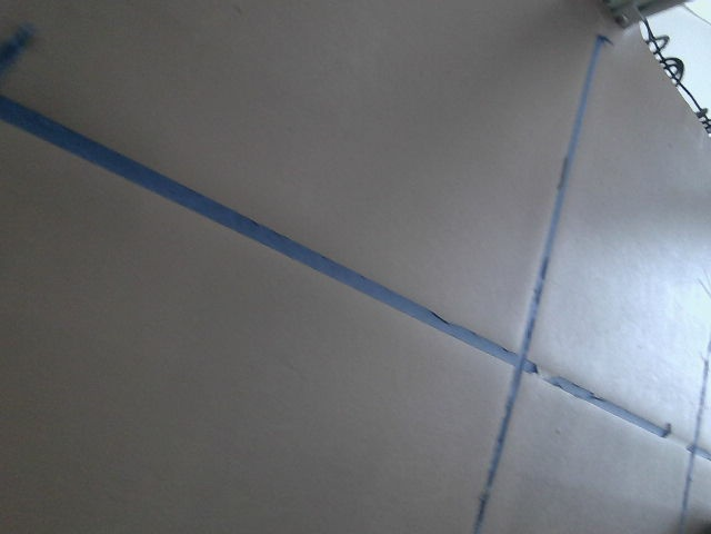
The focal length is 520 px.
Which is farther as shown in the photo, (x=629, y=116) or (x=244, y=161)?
(x=629, y=116)

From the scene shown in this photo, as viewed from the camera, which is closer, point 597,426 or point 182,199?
point 182,199

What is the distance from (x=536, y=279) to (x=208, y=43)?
1.034ft

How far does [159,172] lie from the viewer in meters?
0.253

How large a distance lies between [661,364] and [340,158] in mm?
481

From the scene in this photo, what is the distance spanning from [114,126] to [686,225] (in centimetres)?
65.1

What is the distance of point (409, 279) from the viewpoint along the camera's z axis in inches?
13.90

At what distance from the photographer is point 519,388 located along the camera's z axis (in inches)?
16.77

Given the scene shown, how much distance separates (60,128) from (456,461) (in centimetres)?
32.4

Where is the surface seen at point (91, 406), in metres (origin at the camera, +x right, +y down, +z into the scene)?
(-0.120, 0.062, 0.234)

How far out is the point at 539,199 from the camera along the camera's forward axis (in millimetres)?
447

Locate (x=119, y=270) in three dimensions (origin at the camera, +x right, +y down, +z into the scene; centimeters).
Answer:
(-11.1, 0.0, 24.2)

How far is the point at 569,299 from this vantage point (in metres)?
0.474

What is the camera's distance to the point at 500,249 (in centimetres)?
41.4

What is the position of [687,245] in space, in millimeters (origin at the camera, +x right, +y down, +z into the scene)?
(408, -30, 636)

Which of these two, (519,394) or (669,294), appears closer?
(519,394)

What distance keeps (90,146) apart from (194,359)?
0.113 metres

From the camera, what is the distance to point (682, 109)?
634mm

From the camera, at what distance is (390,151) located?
0.345m

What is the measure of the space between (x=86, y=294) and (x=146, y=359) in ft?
0.136

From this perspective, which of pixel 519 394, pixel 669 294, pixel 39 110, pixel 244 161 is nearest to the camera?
pixel 39 110

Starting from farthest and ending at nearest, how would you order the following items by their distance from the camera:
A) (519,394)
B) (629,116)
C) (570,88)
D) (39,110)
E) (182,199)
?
(629,116) → (570,88) → (519,394) → (182,199) → (39,110)

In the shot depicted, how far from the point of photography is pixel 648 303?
56.9 cm
